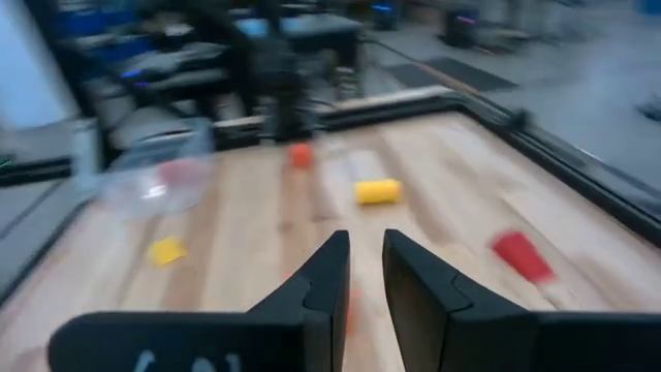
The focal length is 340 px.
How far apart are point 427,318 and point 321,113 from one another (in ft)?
2.381

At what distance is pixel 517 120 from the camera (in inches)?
23.52

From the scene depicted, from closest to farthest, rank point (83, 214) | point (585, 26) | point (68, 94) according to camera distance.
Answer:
point (83, 214) < point (68, 94) < point (585, 26)

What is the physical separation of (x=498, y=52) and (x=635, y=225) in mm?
4912

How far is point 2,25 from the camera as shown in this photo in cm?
292.9

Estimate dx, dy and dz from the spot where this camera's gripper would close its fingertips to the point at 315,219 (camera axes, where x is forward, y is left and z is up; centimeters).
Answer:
(35.4, 3.7, -2.4)

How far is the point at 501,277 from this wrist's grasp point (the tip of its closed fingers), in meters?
0.296

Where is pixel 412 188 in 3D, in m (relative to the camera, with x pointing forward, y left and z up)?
(0.498, -0.116, 0.000)

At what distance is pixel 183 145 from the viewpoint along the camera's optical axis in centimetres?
66.5

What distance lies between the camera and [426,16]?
5151mm

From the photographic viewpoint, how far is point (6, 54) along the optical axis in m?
3.034

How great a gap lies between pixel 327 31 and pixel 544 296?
1.060 metres

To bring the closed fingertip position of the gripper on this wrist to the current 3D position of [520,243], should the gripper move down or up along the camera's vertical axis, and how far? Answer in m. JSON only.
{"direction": "down", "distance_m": 0.040}

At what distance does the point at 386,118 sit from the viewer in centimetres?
72.0

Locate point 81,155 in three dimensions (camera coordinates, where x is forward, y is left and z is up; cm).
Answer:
(59.9, 45.8, 6.0)

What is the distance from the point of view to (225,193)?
0.544 meters

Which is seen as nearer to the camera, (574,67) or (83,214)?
(83,214)

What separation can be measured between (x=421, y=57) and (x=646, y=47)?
2.553 metres

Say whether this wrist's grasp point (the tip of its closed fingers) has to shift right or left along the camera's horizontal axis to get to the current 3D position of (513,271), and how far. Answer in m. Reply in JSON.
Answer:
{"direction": "right", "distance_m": 0.178}

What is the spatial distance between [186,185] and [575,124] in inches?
116.75

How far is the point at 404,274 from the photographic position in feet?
0.260

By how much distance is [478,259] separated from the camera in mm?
367

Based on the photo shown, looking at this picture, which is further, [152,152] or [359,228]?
[152,152]

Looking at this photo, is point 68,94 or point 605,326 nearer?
point 605,326

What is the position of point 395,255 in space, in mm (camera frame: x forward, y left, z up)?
(86, -16, -17)

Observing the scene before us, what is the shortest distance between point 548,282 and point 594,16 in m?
6.084

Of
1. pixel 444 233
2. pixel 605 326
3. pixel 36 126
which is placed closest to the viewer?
pixel 605 326
